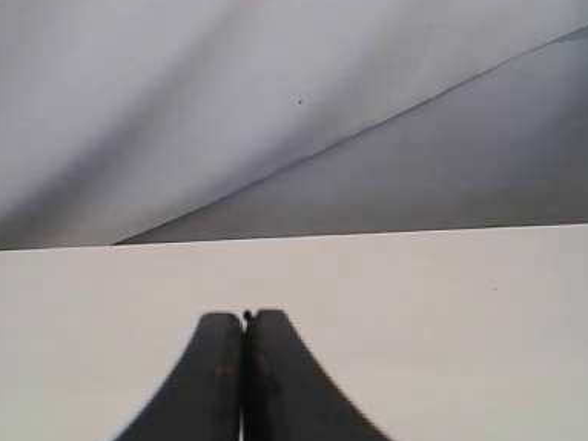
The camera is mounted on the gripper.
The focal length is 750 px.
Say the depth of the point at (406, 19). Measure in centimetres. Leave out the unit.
87.9
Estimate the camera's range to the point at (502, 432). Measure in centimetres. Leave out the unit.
45.8
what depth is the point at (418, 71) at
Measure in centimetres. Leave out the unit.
90.7
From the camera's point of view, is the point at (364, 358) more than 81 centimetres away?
No.
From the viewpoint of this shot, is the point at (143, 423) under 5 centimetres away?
No.
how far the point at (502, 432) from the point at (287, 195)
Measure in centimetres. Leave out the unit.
51.6
